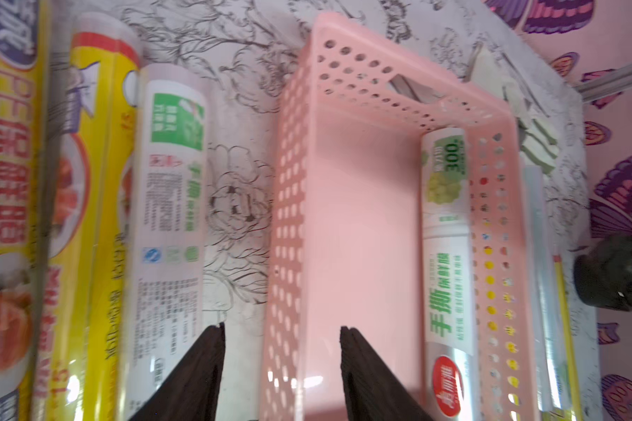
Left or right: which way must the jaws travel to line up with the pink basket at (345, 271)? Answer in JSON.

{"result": "right"}

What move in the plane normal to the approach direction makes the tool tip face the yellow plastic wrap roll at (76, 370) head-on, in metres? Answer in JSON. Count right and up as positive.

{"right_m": -0.113, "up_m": -0.044}

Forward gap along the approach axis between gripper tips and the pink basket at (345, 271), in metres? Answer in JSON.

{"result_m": 0.127}

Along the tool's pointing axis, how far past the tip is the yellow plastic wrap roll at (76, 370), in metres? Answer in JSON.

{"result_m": 0.014}

